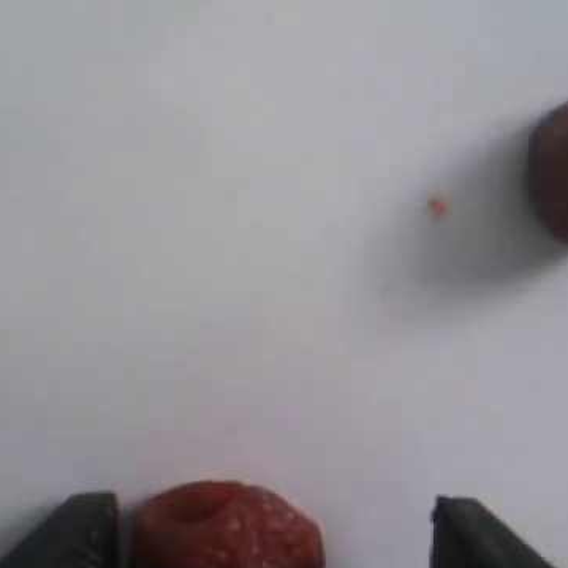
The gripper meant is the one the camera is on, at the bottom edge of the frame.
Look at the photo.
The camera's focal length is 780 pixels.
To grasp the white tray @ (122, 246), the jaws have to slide left.
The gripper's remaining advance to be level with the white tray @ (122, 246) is 0.011 m.
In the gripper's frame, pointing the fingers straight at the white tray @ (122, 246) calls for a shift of 0.024 m left and 0.045 m up.
